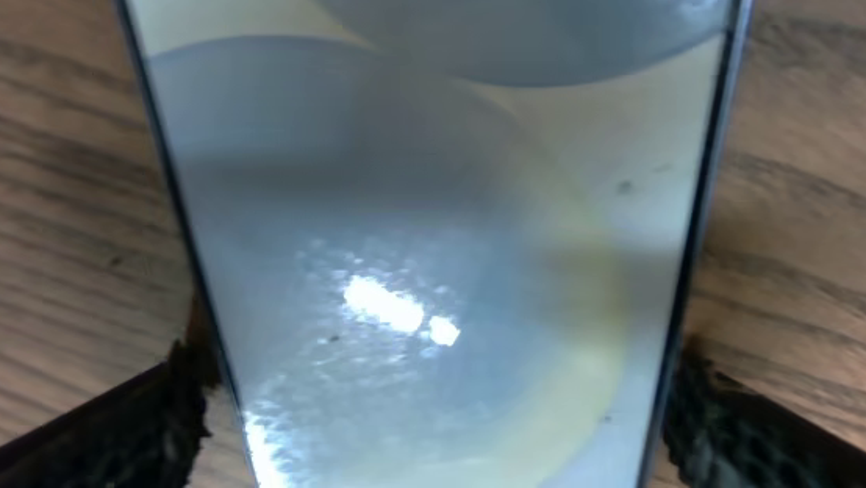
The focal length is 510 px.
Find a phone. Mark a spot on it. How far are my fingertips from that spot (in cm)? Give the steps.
Where the fingertips would meet: at (438, 387), depth ≈ 9.5 cm
Phone: at (436, 89), depth ≈ 6.4 cm
Forward = object depth - fingertip depth = 6.4 - 9.5 = -3.1 cm
Right of the fingertips ≈ 0.0 cm
Down from the fingertips ≈ -4.8 cm
Total distance = sqrt(forward^2 + right^2 + down^2) = sqrt((-3.1)^2 + 0.0^2 + (-4.8)^2) = 5.7 cm
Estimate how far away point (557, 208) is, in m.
0.070
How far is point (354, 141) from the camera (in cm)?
6.8
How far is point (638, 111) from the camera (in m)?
0.064
